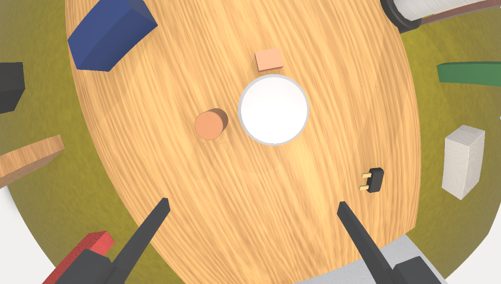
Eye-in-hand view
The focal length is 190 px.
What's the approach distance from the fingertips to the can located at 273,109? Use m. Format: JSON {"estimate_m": 0.128}
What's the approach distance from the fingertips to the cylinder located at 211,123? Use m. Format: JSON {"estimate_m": 0.114}
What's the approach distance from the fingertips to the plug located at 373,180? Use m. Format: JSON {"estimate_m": 0.147}
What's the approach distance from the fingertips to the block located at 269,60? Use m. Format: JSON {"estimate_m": 0.145}
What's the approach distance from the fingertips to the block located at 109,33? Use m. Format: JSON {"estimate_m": 0.093}
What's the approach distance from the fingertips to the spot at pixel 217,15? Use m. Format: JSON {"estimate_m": 0.162}
